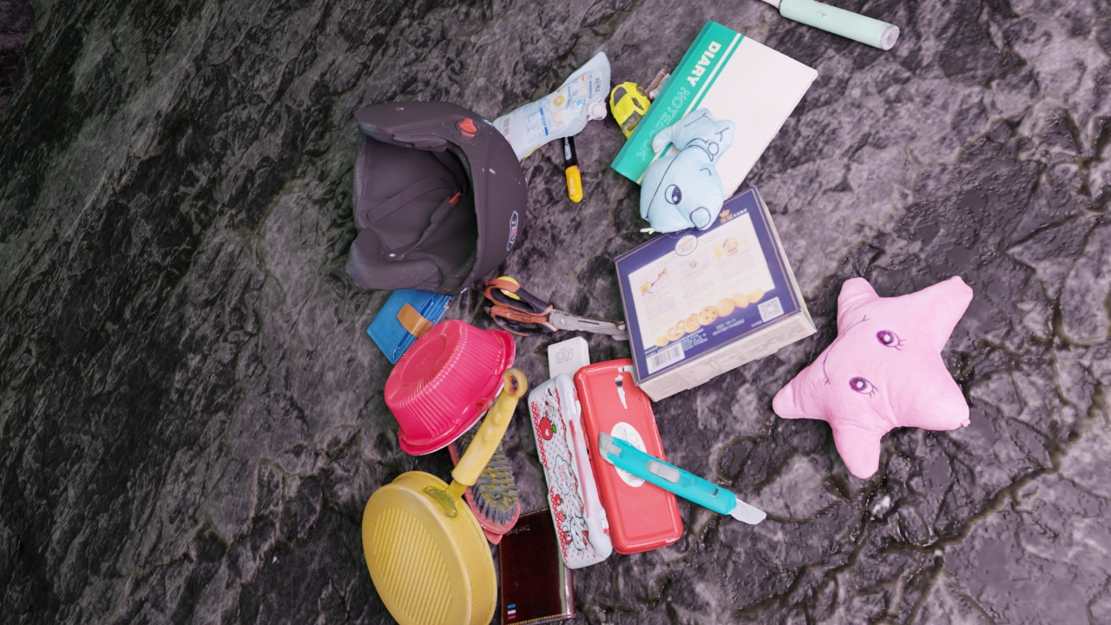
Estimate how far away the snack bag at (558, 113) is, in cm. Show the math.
Edges: (501, 134), (610, 63)
True size across the line of sight ~ 17.4 cm
Size in the image = sqrt((610 - 501)**2 + (134 - 63)**2) = 130 px
Focal length ~ 800 px
Distance from the camera = focal length * true size / size in the image = 800 * 17.4 / 130 = 107.1 cm
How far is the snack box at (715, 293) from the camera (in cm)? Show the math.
Edges: (628, 338), (791, 267)
True size across the line of sight ~ 18.7 cm
Size in the image = sqrt((791 - 628)**2 + (338 - 267)**2) = 178 px
Distance from the camera = focal length * true size / size in the image = 800 * 18.7 / 178 = 84.0 cm
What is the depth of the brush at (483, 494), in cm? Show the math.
Edges: (469, 429), (505, 533)
True size across the line of sight ~ 12.9 cm
Size in the image = sqrt((505 - 469)**2 + (533 - 429)**2) = 110 px
Distance from the camera = focal length * true size / size in the image = 800 * 12.9 / 110 = 93.8 cm
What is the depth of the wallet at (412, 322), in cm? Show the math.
Edges: (387, 359), (450, 297)
True size across the line of sight ~ 12.4 cm
Size in the image = sqrt((450 - 387)**2 + (359 - 297)**2) = 88 px
Distance from the camera = focal length * true size / size in the image = 800 * 12.4 / 88 = 112.7 cm
